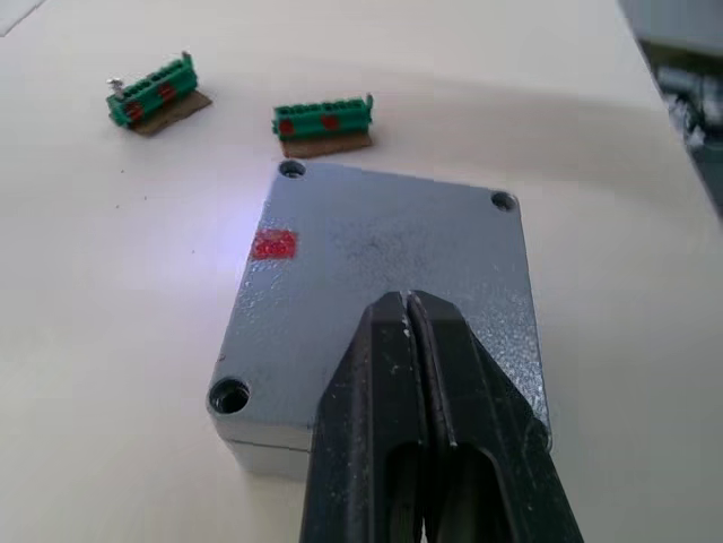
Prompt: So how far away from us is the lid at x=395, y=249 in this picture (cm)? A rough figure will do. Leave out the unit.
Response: 11

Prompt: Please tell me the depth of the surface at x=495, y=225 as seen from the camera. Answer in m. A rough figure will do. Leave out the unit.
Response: 0.12

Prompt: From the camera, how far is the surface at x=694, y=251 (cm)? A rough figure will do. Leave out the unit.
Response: 19

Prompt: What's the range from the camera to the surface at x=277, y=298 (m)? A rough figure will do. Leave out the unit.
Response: 0.10

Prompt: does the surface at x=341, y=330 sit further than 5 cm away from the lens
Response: Yes

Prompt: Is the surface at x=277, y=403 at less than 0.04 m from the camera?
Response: No

